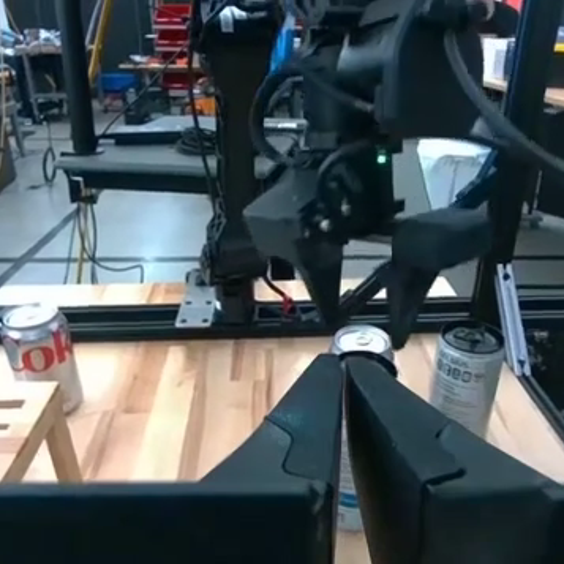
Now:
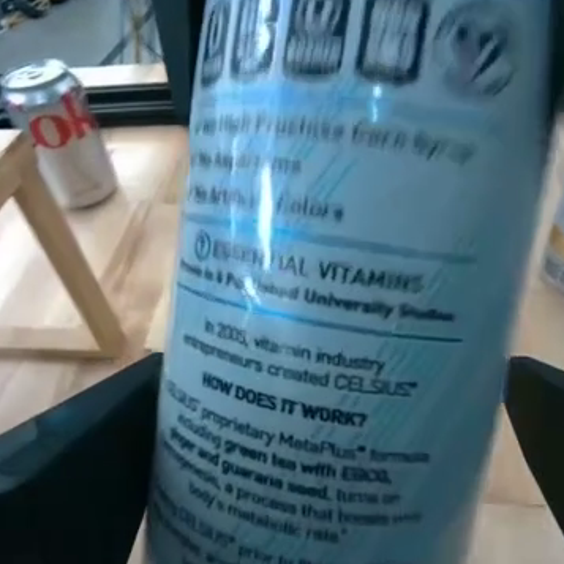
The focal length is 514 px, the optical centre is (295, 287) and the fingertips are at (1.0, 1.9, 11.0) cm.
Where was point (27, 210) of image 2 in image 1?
[50, 439]
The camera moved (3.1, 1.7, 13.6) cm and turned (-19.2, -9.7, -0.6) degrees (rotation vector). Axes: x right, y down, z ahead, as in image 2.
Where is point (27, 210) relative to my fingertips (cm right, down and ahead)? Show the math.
In image 1: (50, 439)
Lens distortion: small
Without the rotation = (50, 439) rotated by (19.2, 9.7, 0.6) degrees = (157, 257)
Shift in x = 157 − 27 = 130 px
Pixels from centre = 157 − 295 = -138 px
Depth = (focal length × move right − pixels from centre × move ahead) / shift = (514 × 3.1 − (-138) × 13.6) / 130 = (1593.4 − (-1876.8)) / 130 = 3470.2 / 130 = 26.7 cm
Right of the camera = (x − centre x) × depth / focal length = (27 − 295) × 26.7 / 514 = -13.9 cm
Down from the camera = (y − centre y) × depth / focal length = (210 − 287) × 26.7 / 514 = -4.0 cm
From the fingertips = (right, down, depth) − fingertips = (-13.9, -4.0, 26.7) − (1.0, 1.9, 11.0) = (-14.9, -5.9, 15.7) cm
If I closed now, would that point be between the fingertips? no
